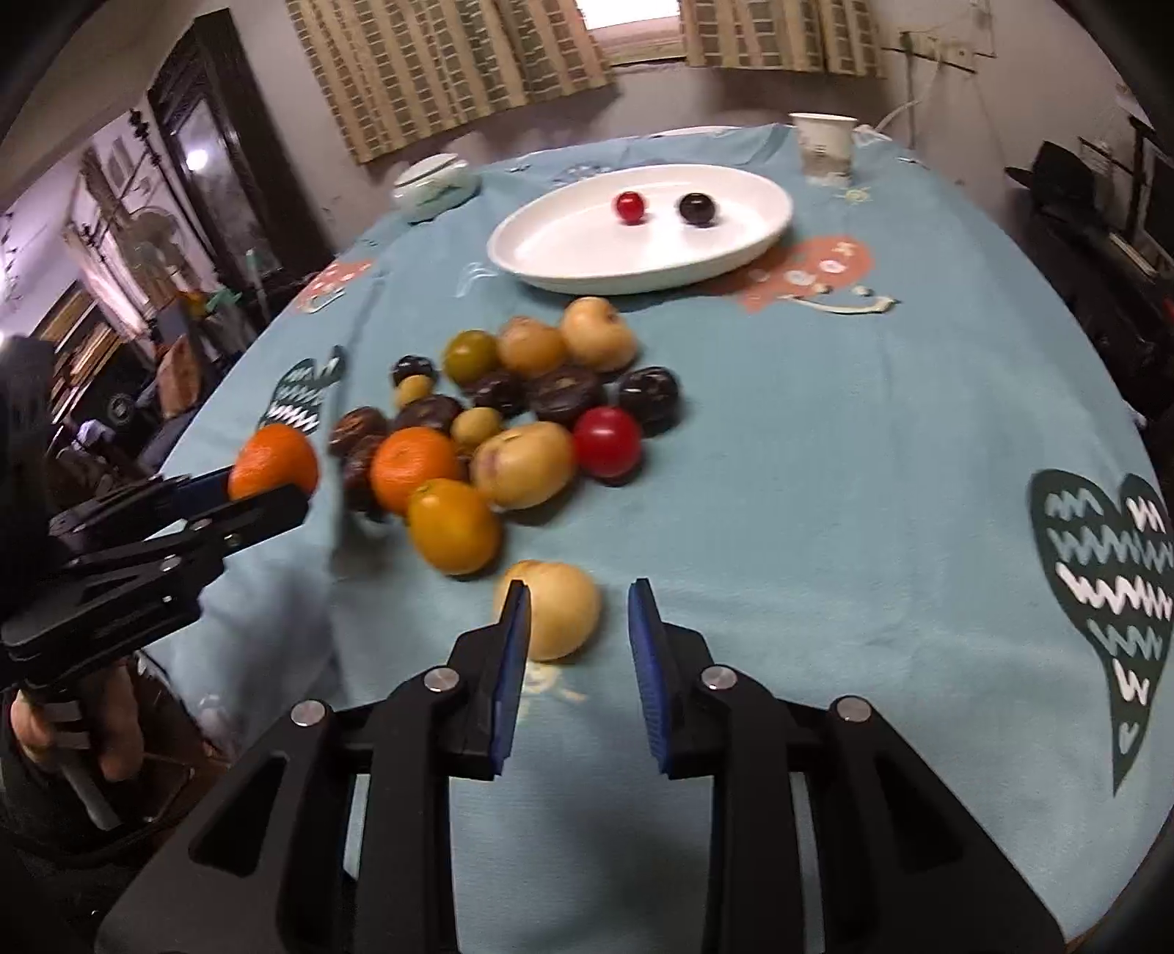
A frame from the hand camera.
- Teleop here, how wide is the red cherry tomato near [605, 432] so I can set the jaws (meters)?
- The red cherry tomato near [605, 432]: about 0.028 meters.
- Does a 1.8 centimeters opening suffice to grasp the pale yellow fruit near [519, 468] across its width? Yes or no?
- no
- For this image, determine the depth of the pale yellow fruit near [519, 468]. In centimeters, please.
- Roughly 18.2 centimeters.
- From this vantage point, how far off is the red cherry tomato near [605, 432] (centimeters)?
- It's roughly 19.1 centimeters from the lens.
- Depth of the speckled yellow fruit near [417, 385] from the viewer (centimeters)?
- Somewhere near 26.7 centimeters.
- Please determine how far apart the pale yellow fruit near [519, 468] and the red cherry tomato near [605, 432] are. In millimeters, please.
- approx 39 millimeters
